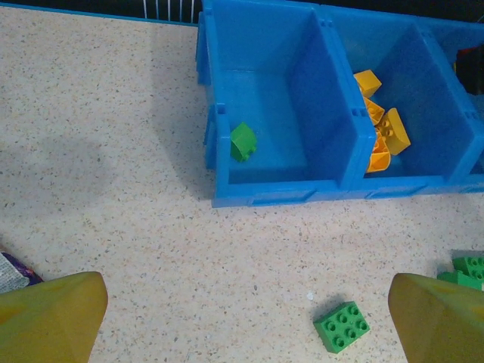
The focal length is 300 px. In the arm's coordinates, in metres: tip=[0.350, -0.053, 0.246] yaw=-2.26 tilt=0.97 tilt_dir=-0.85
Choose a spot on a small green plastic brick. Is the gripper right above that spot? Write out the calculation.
Small green plastic brick: pixel (343, 325)
Going straight down, the gripper lands at: (194, 318)
Gap right in the image ≈ 0.154 m
Gap up in the image ≈ -0.005 m
Image right, in the arm's axes = (cos(yaw), sin(yaw)) = (cos(-2.26), sin(-2.26)) = (-0.636, -0.772)
Image up, in the arm's axes = (-sin(yaw), cos(yaw)) = (0.772, -0.636)
Move = gap right · image right + gap up · image up = 0.154 · (-0.636, -0.772) + (-0.005) · (0.772, -0.636) = (-0.102, -0.116) m
Goal = tip + move = (0.350, -0.053) + (-0.102, -0.116) = (0.248, -0.169) m
Length of the move = √((-0.102)² + (-0.116)²) = 0.154 m
Lined up (within 0.02 m)? 0.154 ≥ 0.02, so no
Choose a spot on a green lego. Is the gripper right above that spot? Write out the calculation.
Green lego: pixel (459, 277)
Going straight down, the gripper lands at: (194, 318)
Gap right in the image ≈ 0.303 m
Gap up in the image ≈ 0.046 m
Image right, in the arm's axes = (cos(yaw), sin(yaw)) = (cos(-2.26), sin(-2.26)) = (-0.636, -0.772)
Image up, in the arm's axes = (-sin(yaw), cos(yaw)) = (0.772, -0.636)
Move = gap right · image right + gap up · image up = 0.303 · (-0.636, -0.772) + 0.046 · (0.772, -0.636) = (-0.157, -0.263) m
Goal = tip + move = (0.350, -0.053) + (-0.157, -0.263) = (0.193, -0.316) m
Length of the move = √((-0.157)² + (-0.263)²) = 0.306 m
Lined up (within 0.02 m)? 0.306 ≥ 0.02, so no
